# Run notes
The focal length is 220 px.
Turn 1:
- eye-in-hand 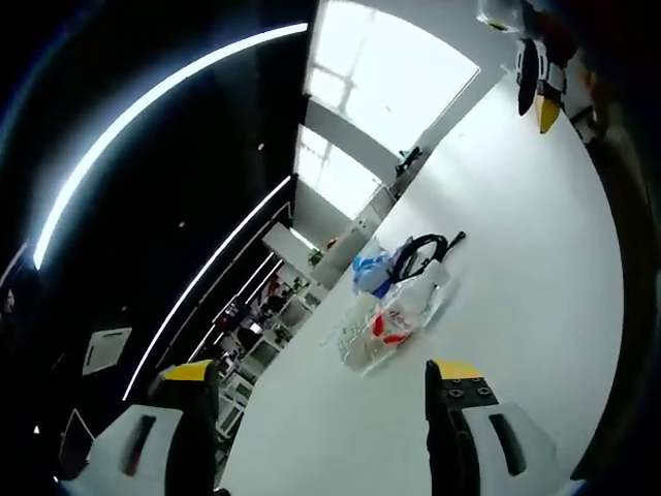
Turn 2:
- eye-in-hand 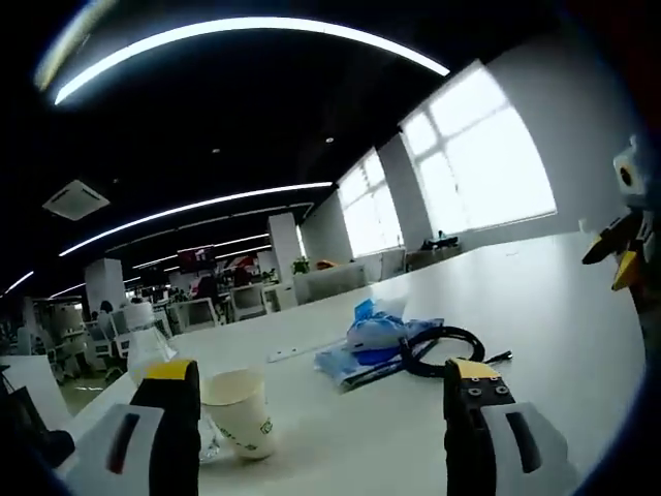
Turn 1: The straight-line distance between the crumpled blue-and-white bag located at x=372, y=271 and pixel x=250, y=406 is 0.719 m.
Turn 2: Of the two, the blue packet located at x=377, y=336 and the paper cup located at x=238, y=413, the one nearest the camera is the paper cup.
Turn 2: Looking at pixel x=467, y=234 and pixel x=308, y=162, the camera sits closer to pixel x=467, y=234.
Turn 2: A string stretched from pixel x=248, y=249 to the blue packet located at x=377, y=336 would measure 5.651 m.
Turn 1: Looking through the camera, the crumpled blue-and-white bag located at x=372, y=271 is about 0.460 m away.
